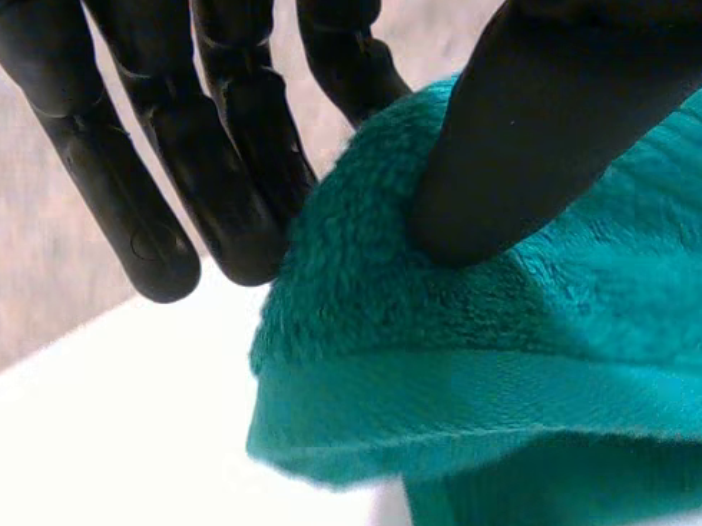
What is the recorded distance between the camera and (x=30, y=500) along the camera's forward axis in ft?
1.222

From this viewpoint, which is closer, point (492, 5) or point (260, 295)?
point (260, 295)

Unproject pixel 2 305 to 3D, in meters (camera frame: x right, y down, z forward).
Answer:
(-0.405, 0.049, 0.623)

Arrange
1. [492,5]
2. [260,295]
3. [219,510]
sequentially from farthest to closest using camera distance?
1. [492,5]
2. [260,295]
3. [219,510]

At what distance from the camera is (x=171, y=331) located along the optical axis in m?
0.549

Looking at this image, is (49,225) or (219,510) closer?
(219,510)

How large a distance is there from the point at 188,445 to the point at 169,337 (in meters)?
0.191

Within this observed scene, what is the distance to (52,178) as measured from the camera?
0.627 metres

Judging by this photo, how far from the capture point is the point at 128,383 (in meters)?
0.482

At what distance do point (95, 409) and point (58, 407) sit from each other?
0.059 meters

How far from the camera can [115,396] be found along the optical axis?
0.468m

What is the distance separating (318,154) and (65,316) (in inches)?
15.51

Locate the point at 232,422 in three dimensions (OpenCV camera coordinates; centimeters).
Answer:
(-8.1, 10.9, 37.4)

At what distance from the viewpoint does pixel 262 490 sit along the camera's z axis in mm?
308

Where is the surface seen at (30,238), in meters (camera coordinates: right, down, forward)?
(-0.369, -0.029, 0.626)

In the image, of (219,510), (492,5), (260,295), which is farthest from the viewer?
(492,5)

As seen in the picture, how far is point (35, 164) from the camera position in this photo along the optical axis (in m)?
0.615

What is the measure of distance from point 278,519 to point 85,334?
1.479 feet

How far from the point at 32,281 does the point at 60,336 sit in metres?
0.075

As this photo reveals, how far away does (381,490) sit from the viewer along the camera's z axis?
281mm

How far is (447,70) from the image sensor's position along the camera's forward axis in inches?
34.41

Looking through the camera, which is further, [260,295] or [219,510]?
[260,295]

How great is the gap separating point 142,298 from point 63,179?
165 mm
